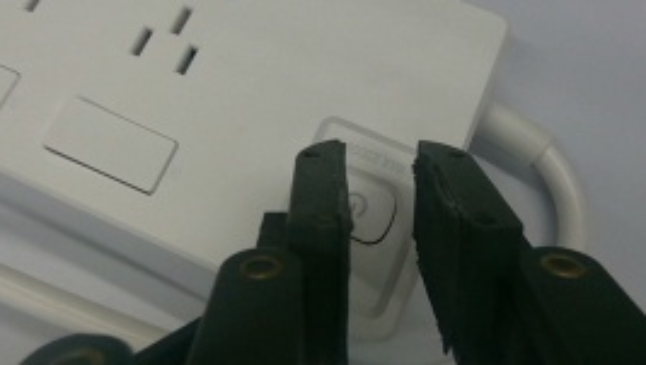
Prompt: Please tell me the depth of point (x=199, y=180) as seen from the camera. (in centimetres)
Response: Approximately 12.0 cm.

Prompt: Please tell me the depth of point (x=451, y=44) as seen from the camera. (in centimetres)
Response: Approximately 12.5 cm.

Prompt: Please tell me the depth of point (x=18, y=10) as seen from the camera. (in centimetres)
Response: Approximately 13.2 cm.

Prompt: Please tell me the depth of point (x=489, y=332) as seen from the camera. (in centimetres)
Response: Approximately 7.6 cm.

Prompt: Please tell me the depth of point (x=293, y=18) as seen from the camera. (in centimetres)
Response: Approximately 12.8 cm.

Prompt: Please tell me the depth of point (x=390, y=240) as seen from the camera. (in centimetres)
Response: Approximately 10.6 cm.

